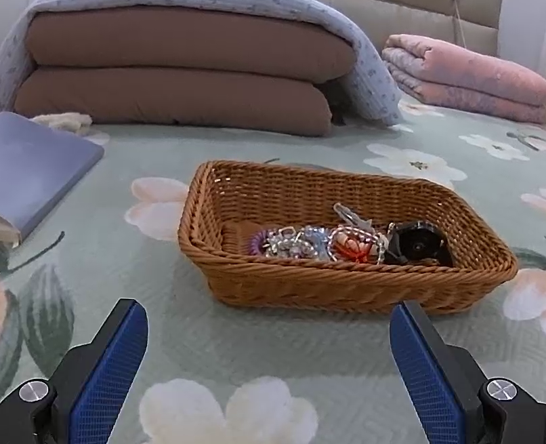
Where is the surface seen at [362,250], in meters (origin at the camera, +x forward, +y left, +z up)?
(0.371, -0.080, -0.026)

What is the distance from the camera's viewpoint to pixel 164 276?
13.95 inches

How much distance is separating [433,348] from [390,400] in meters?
0.199

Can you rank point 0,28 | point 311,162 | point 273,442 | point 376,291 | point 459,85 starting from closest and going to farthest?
point 273,442 → point 376,291 → point 311,162 → point 459,85 → point 0,28

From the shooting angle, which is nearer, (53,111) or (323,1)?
(53,111)

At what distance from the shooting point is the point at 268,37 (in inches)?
27.57

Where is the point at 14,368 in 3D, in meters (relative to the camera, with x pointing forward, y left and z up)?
(0.236, 0.177, -0.103)

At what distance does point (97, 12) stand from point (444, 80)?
111.3 cm

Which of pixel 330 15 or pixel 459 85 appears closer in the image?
pixel 330 15

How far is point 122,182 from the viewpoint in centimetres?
50.3

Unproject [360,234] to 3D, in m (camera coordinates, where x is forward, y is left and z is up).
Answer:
(0.383, -0.081, -0.012)

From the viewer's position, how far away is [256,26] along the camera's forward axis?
2.272 feet

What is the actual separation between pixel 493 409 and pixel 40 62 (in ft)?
2.660

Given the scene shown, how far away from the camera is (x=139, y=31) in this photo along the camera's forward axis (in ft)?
2.103

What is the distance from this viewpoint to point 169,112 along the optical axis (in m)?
0.711

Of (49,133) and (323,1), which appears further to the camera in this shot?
(323,1)

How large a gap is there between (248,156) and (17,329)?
437 mm

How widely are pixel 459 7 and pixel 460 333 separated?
6.187 ft

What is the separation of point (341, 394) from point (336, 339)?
5.4 centimetres

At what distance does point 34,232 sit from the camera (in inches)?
14.90

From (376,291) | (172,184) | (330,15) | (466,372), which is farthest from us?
(330,15)

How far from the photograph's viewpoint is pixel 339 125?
34.12 inches

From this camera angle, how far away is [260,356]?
0.942 feet
